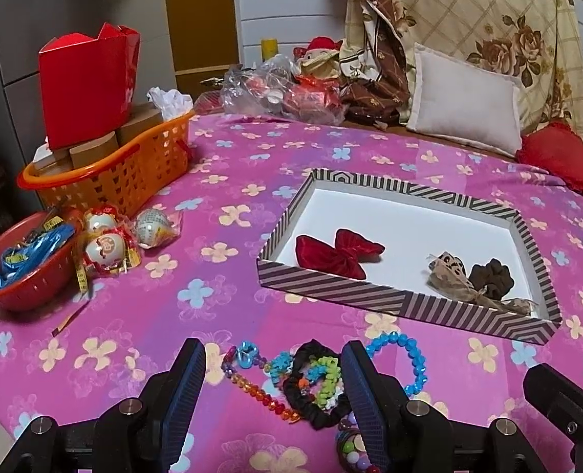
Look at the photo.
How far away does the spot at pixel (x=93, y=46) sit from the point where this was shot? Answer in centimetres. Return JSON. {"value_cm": 30.4}
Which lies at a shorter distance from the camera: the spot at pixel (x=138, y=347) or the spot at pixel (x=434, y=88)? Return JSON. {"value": "spot at pixel (x=138, y=347)"}
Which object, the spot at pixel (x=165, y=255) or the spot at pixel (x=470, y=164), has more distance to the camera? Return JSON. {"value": "spot at pixel (x=470, y=164)"}
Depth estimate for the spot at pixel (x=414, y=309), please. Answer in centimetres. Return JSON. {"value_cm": 27.2}
